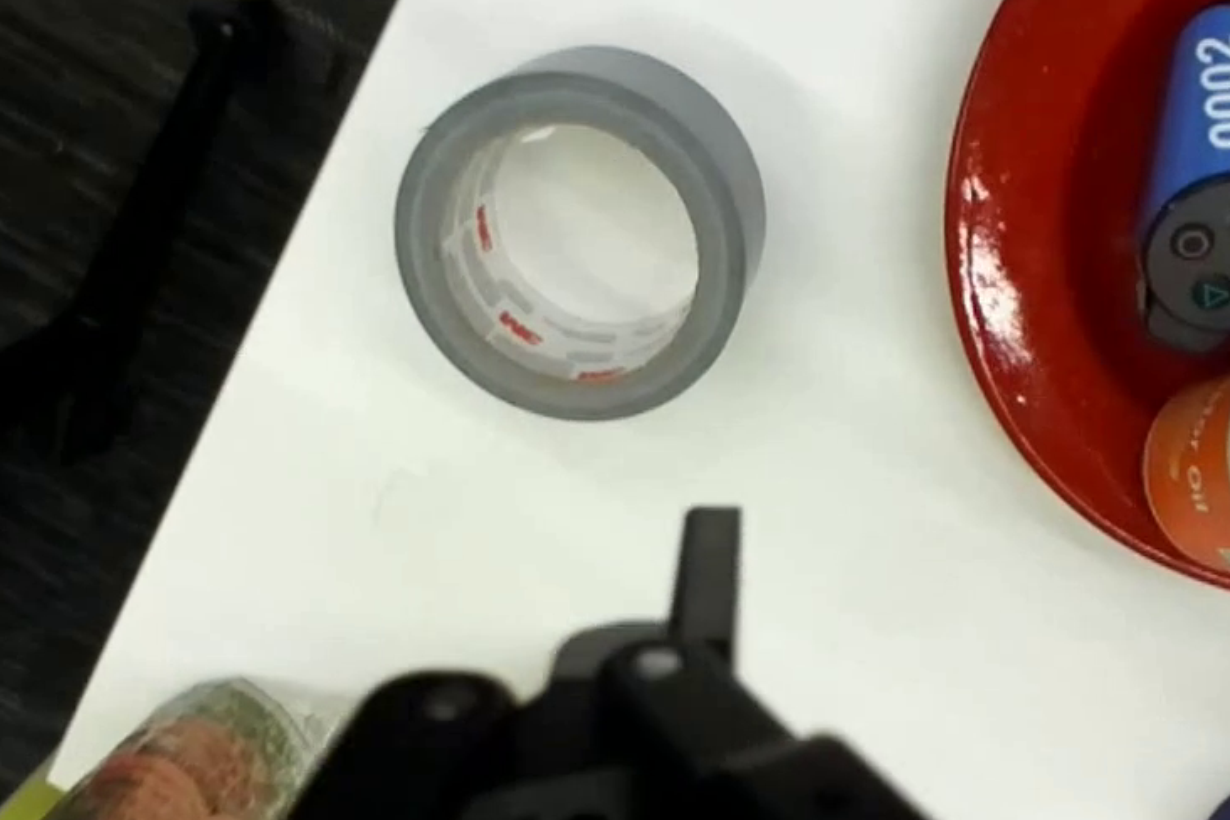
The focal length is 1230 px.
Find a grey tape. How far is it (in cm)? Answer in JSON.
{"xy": [587, 373], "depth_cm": 37.4}
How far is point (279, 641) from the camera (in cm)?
48.1
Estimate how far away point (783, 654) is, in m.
0.461
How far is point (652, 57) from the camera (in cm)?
37.5
